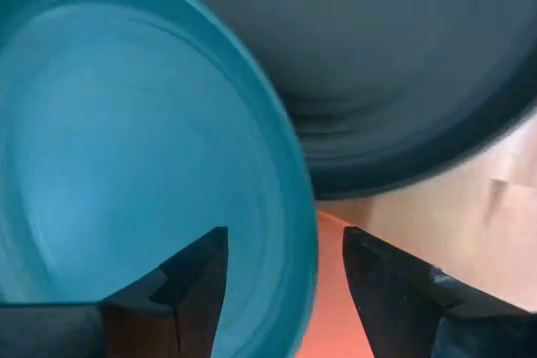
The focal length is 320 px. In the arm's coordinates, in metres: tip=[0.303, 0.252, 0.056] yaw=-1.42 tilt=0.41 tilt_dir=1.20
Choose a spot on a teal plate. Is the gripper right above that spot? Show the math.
Teal plate: at (118, 145)
Where the gripper would land: (292, 231)
Offset right in the image ≈ -0.083 m
Offset up in the image ≈ 0.028 m
Image right, in the arm's axes = (cos(yaw), sin(yaw)) = (cos(-1.42), sin(-1.42)) = (0.150, -0.989)
Image up, in the arm's axes = (-sin(yaw), cos(yaw)) = (0.989, 0.150)
Move = offset right × image right + offset up × image up = -0.083 × (0.150, -0.989) + 0.028 × (0.989, 0.150) = (0.015, 0.086) m
New position = tip + move = (0.303, 0.252) + (0.015, 0.086) = (0.318, 0.338) m
Length of the move = √(0.015² + 0.086²) = 0.087 m
Lined up (within 0.02 m)? 0.087 ≥ 0.02, so no
